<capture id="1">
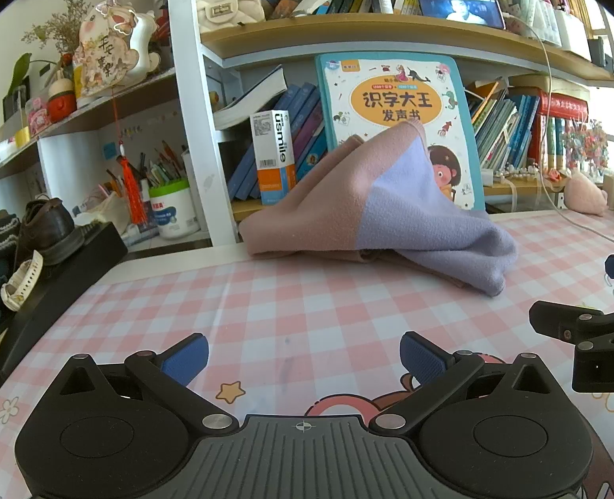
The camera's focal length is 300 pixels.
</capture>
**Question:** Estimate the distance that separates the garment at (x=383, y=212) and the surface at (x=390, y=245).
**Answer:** Approx. 3.2 cm

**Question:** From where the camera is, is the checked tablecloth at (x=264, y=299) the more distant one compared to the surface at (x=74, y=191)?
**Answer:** No

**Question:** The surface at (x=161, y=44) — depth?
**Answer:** Approx. 36.9 cm

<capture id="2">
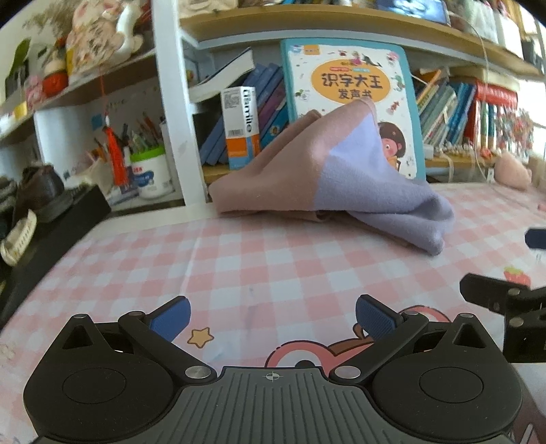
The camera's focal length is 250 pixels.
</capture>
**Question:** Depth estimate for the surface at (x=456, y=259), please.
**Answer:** Approx. 21.5 cm

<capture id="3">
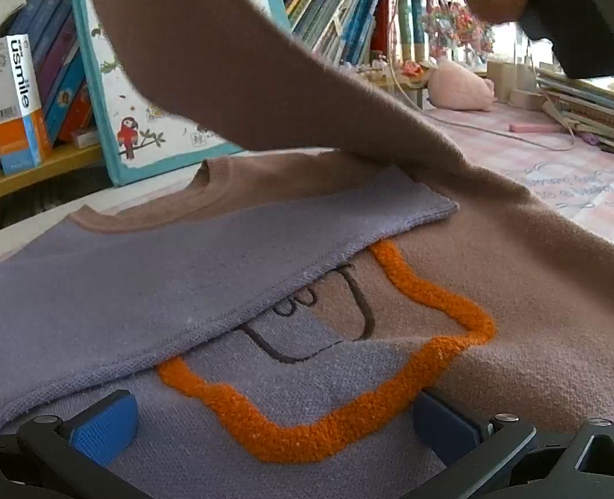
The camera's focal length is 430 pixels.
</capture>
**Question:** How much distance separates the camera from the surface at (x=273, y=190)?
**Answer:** Approx. 32.4 cm

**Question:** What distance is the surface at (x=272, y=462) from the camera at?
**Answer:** Approx. 12.7 cm

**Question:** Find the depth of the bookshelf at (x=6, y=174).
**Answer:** Approx. 36.3 cm

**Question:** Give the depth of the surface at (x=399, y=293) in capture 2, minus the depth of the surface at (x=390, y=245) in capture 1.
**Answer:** -8.1 cm

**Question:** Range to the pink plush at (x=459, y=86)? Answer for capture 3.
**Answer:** Approx. 57.7 cm

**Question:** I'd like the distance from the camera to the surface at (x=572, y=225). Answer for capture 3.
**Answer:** Approx. 23.6 cm

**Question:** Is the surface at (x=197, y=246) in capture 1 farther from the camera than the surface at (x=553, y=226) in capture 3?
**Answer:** Yes

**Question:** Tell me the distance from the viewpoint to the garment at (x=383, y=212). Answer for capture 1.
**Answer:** Approx. 26.7 cm

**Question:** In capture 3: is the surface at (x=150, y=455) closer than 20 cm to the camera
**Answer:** Yes

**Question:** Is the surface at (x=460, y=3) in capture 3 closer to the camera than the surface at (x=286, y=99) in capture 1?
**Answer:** No

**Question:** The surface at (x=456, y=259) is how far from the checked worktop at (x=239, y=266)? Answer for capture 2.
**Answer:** Approx. 22.7 cm

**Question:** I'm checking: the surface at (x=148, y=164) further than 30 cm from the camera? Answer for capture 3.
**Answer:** Yes

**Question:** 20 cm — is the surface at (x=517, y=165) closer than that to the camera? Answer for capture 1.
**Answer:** No

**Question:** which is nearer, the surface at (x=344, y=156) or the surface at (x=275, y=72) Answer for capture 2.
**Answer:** The surface at (x=344, y=156)

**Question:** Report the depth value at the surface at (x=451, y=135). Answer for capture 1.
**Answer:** Approx. 40.1 cm

